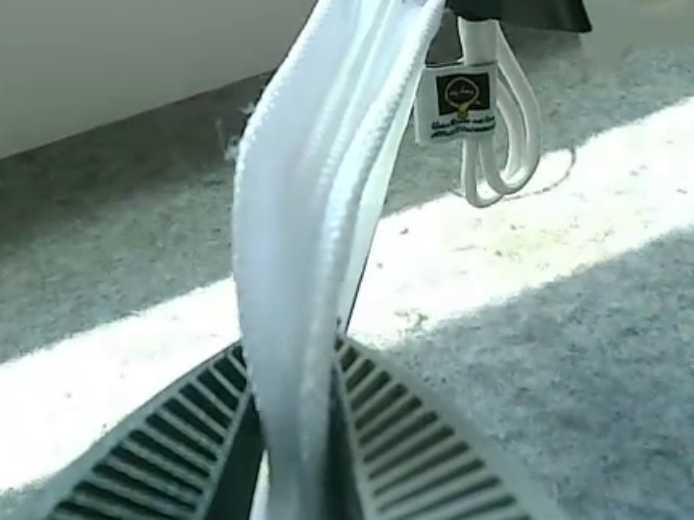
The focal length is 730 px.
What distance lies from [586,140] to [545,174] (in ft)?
0.126

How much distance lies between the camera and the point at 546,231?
1.224 ft

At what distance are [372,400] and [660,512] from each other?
203mm

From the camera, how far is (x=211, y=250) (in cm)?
38.8

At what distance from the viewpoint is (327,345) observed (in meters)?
0.124

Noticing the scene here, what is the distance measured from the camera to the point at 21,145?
480 mm

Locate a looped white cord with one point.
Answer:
(479, 45)

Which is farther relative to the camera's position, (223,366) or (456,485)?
(223,366)

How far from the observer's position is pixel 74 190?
1.434 feet

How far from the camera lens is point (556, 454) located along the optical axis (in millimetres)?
289

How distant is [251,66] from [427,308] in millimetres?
262

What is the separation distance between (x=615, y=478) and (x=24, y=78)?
1.377 ft

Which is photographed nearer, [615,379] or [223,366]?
[223,366]

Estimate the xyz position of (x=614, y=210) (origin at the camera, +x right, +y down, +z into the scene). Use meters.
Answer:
(0.136, -0.026, 0.379)

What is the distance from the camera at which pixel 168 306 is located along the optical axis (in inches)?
14.27

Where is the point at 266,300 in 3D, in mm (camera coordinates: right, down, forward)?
(-14, 7, 122)

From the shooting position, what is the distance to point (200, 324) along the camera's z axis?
0.352 metres

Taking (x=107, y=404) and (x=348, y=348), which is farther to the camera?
(x=107, y=404)
